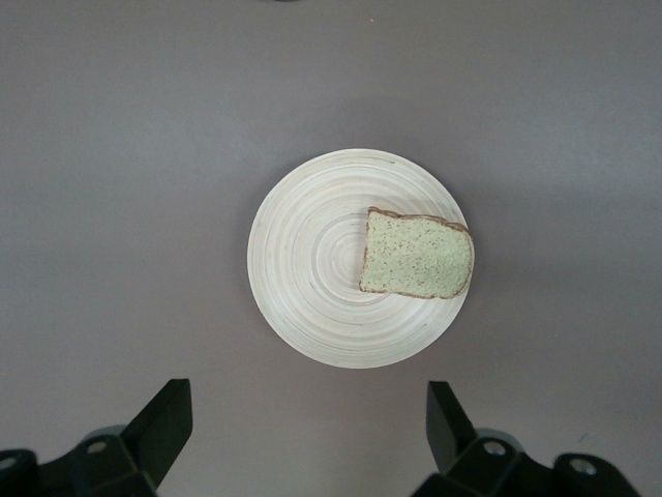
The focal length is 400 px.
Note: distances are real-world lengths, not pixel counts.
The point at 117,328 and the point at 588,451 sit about 757 mm from each other.
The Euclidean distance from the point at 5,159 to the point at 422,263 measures 610 mm.
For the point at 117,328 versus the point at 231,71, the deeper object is the point at 117,328.
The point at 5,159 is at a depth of 573 mm.
